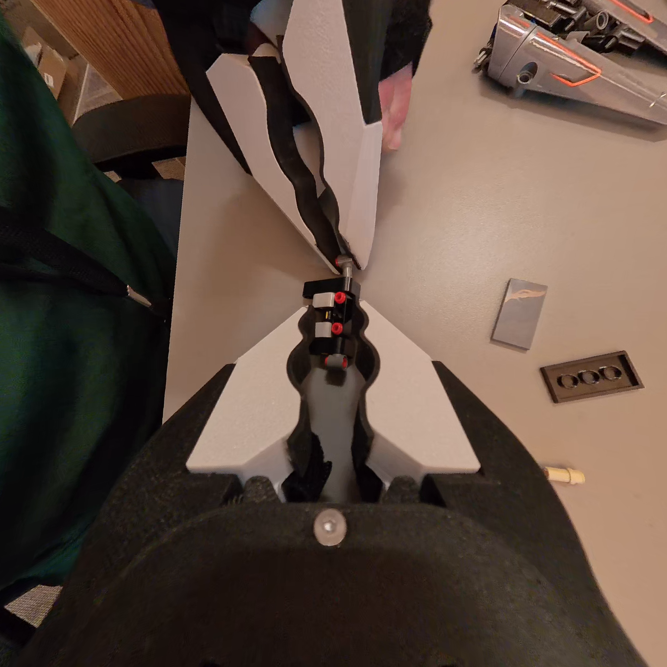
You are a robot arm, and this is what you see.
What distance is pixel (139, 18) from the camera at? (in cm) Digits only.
41.0
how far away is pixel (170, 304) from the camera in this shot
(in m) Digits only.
0.200
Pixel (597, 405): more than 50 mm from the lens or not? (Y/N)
Y
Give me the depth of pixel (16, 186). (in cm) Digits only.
14.1
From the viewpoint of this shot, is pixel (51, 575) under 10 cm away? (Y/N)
N
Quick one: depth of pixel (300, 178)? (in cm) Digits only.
13.1
